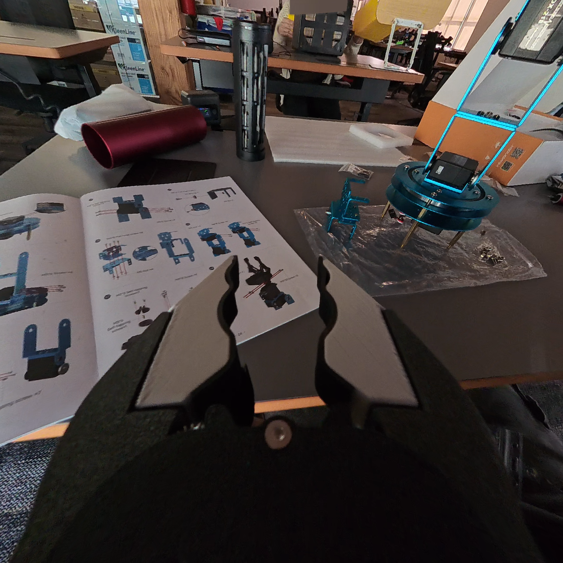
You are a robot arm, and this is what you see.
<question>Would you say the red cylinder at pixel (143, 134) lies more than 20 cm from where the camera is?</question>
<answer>yes</answer>
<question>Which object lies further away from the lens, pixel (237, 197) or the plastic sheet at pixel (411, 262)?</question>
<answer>pixel (237, 197)</answer>
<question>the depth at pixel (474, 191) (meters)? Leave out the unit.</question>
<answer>0.278</answer>
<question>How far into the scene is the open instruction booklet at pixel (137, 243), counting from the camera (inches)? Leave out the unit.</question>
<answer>10.3</answer>
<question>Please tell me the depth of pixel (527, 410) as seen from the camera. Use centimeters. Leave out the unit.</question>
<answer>36.3</answer>
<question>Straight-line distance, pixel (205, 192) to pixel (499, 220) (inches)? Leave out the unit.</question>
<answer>19.0</answer>
